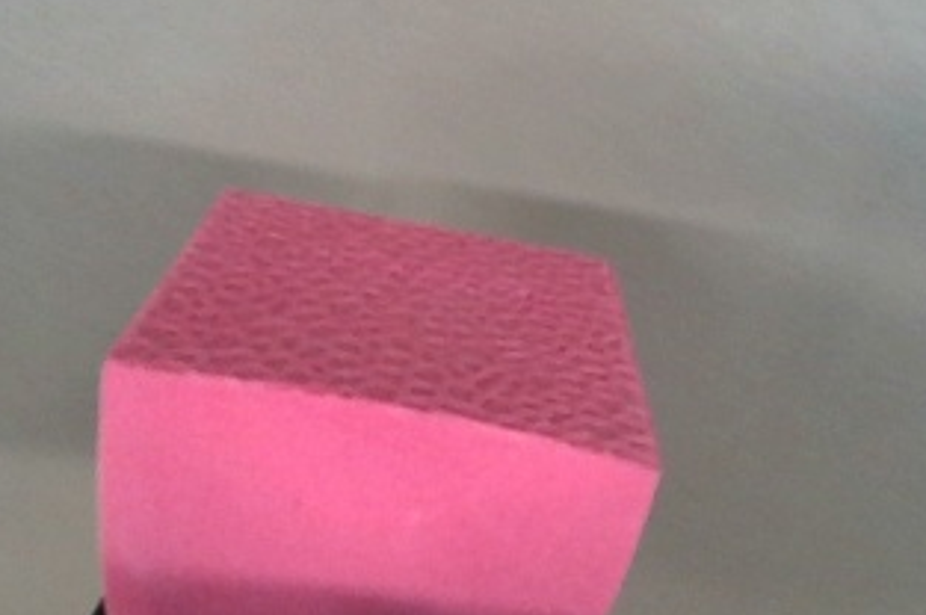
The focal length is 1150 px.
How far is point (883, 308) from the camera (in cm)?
25.3
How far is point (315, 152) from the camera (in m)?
0.249
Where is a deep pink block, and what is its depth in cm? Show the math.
Location: (377, 447)
Endpoints: (101, 480), (618, 579)
Size in the image = √((618 - 101)² + (579 - 480)²) = 526 px
Real size ≈ 5.6 cm
Depth = focal length · real size / size in the image = 1150 · 5.6 / 526 = 12.2 cm
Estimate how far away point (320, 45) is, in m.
0.244
